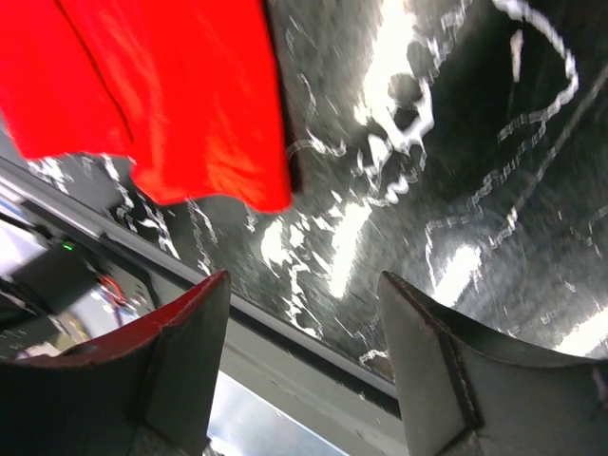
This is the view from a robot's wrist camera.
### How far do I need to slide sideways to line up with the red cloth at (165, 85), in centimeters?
left by 5.8

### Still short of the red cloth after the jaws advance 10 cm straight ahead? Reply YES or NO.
NO

